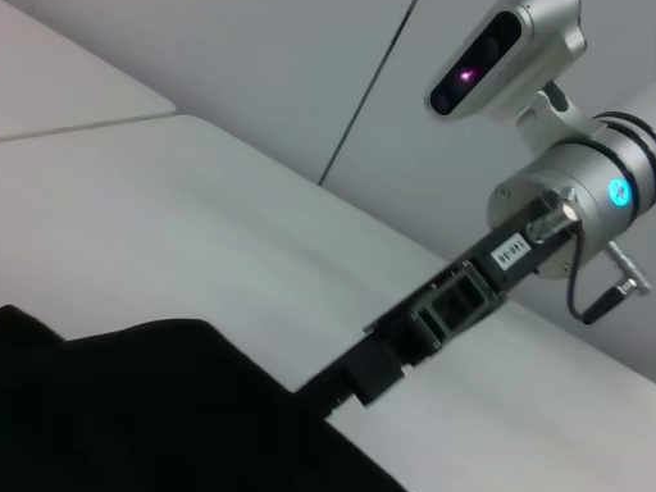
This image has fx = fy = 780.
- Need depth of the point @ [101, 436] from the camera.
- Approximately 324 millimeters.
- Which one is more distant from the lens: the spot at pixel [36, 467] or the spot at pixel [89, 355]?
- The spot at pixel [89, 355].
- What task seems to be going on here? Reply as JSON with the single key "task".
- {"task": "handling a piece of black cloth"}
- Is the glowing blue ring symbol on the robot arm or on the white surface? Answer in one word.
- Arm
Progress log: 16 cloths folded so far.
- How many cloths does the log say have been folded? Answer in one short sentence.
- The log says 16 cloths have been folded so far.
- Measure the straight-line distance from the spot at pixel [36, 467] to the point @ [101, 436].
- Approximately 33 millimeters.
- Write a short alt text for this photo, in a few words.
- Robot arm gripping black fabric
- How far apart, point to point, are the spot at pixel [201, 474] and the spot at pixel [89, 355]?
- Approximately 81 millimeters.
